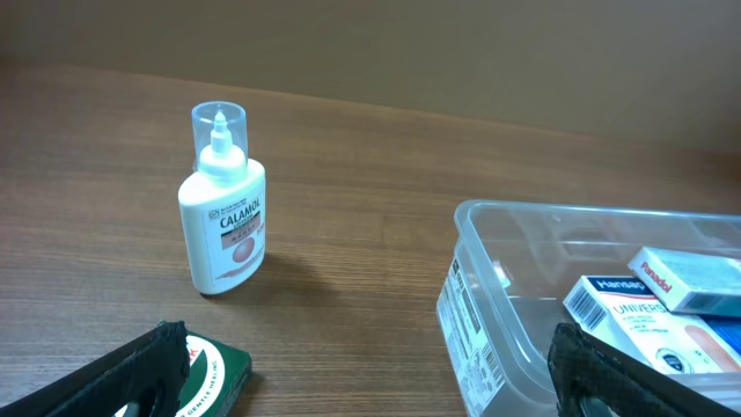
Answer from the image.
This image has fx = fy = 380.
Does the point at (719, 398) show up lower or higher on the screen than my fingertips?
lower
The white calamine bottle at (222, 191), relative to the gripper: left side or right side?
left
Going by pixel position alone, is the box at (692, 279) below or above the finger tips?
above
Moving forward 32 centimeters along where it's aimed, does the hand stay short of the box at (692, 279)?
no
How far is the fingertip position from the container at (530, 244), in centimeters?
22.5 centimeters
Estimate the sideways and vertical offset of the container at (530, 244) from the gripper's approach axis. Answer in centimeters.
right by 12.2 centimeters / down by 7.7 centimeters
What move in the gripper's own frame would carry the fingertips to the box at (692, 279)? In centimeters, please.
right by 23.9 centimeters / down by 9.6 centimeters / forward by 15.4 centimeters
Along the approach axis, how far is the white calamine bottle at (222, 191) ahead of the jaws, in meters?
0.140 meters
